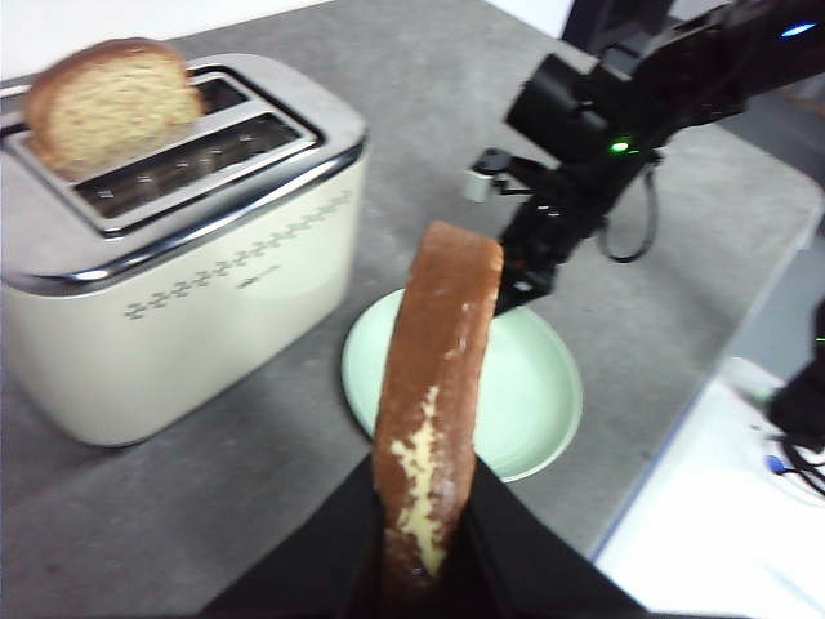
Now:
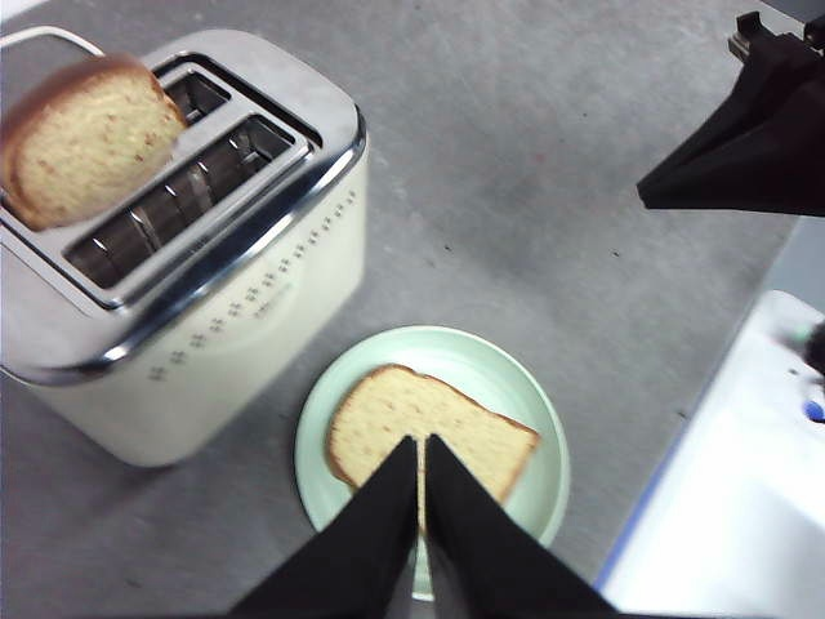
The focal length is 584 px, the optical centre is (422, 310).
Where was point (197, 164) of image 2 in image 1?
[210, 149]
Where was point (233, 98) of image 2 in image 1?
[251, 100]
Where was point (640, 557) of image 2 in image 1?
hidden
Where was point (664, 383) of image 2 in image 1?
[630, 428]
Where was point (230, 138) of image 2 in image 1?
[242, 135]
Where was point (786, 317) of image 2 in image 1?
[749, 380]
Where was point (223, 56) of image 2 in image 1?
[248, 70]
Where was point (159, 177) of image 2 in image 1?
[171, 146]
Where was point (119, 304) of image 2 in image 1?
[112, 232]
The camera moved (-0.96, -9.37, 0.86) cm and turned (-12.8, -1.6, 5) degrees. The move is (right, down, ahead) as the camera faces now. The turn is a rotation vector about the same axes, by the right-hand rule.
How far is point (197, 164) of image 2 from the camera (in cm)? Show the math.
Match in image 1: (210, 149)
Lens distortion: small
Without the rotation = (210, 149) rotated by (12.8, 1.6, -5) degrees = (190, 20)
Shift in y = 20 − 164 = -144 px
Pixels from centre = 20 − 310 = -290 px
Depth = (focal length × move down − pixels from centre × move ahead) ÷ shift = (584 × (-9.37) − (-290) × 0.86) ÷ (-144) = (-5472.08 − (-249.4)) ÷ (-144) = -5222.68 ÷ (-144) = 36.3 cm
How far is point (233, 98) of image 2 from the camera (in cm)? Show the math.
Match in image 1: (251, 100)
Lens distortion: small
Without the rotation = (251, 100) rotated by (12.8, 1.6, -5) degrees = (225, -43)
Shift in y = -43 − 98 = -141 px
Pixels from centre = -43 − 310 = -353 px
Depth = (focal length × move down − pixels from centre × move ahead) ÷ shift = (584 × (-9.37) − (-353) × 0.86) ÷ (-141) = (-5472.08 − (-303.58)) ÷ (-141) = -5168.5 ÷ (-141) = 36.7 cm
